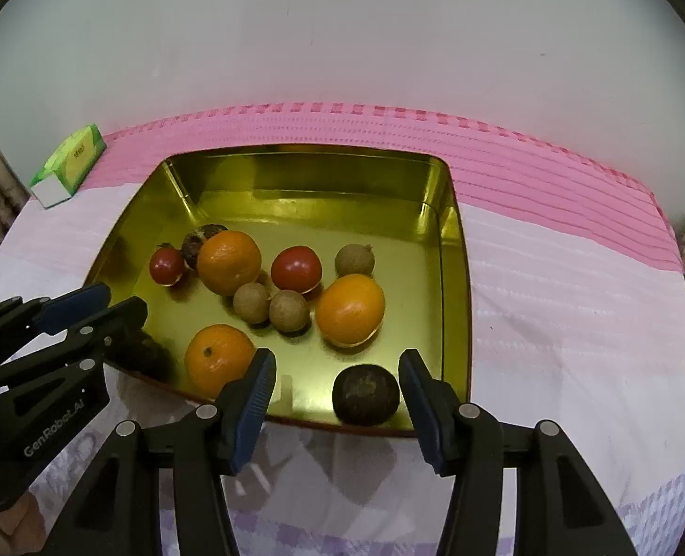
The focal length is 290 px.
Q: Which of pixel (534, 388) and pixel (491, 70) is the camera farther from?
A: pixel (491, 70)
Q: Which of pixel (265, 344) and pixel (417, 407) is the camera farther from?
A: pixel (265, 344)
Q: Which of pixel (342, 379) and pixel (248, 195) is the camera farther from?
A: pixel (248, 195)
Q: Pixel (417, 407) from pixel (491, 70), distance? Give it in metres.
A: 0.348
Q: What's the z-distance of pixel (435, 363) from the camera? Give it in metres.
A: 0.158
